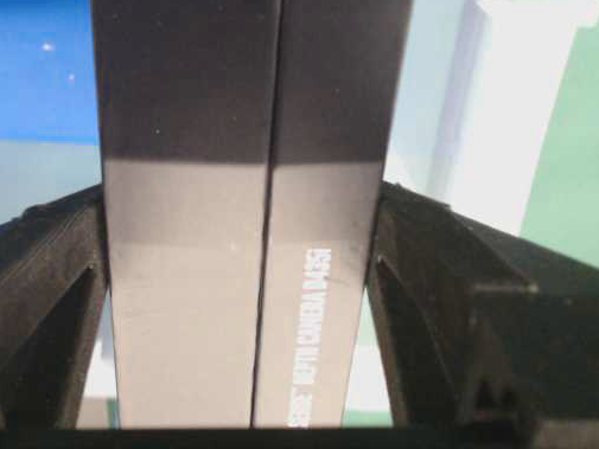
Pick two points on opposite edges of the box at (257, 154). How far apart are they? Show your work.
Actual span ≈ 5.1 cm
Endpoints: (102, 154), (386, 154)
Span in the image = 386 - 102 = 284 px
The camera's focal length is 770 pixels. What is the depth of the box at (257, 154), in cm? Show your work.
Depth = focal length · actual span / span in the image = 770 · 5.1 / 284 = 13.8 cm
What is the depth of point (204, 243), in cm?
14.9
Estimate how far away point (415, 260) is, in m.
0.122
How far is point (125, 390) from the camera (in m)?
0.170
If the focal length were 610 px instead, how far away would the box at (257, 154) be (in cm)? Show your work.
Depth = focal length · actual span / span in the image = 610 · 5.1 / 284 = 11.0 cm
